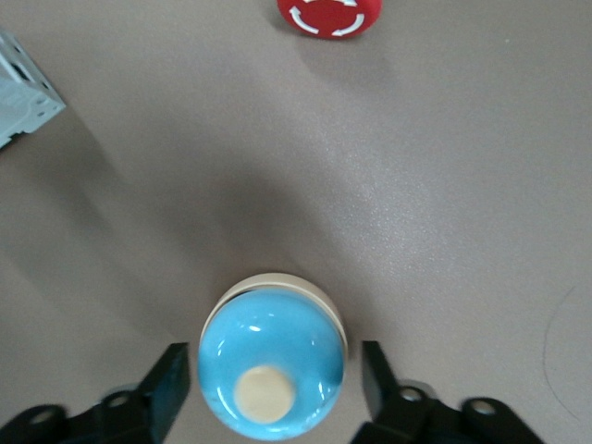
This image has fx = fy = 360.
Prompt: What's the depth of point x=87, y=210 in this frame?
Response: 15.6 centimetres.

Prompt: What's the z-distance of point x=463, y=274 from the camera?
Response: 15.9 centimetres.

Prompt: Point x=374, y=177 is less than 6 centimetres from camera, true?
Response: No.

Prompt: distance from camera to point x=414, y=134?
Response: 15.3 centimetres.

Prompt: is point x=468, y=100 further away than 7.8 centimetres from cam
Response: Yes.

